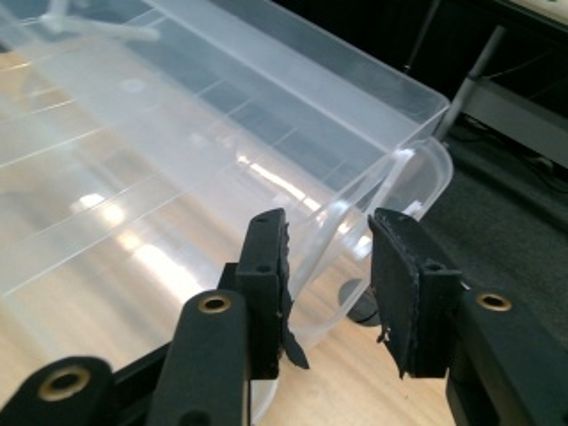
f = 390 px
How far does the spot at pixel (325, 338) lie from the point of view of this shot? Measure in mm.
325 millimetres
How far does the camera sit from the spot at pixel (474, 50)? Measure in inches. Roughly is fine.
66 inches
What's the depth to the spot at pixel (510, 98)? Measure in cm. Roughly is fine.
136 centimetres
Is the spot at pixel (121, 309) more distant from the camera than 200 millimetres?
yes
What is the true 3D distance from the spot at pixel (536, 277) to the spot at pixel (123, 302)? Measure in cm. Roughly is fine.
144 centimetres
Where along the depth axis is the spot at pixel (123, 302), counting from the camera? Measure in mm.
312 millimetres
